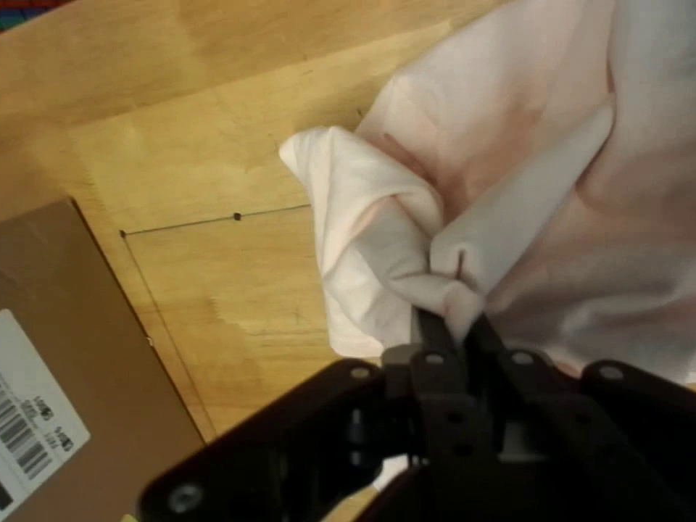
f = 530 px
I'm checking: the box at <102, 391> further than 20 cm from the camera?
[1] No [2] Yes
2
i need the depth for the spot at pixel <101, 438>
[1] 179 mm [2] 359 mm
2
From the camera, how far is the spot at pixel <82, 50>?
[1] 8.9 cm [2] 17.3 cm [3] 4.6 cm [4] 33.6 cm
4
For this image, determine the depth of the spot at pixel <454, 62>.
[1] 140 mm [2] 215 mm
2
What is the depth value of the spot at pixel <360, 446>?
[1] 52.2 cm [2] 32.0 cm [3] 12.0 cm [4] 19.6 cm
3
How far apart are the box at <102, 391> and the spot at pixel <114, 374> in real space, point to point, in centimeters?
1.7 cm
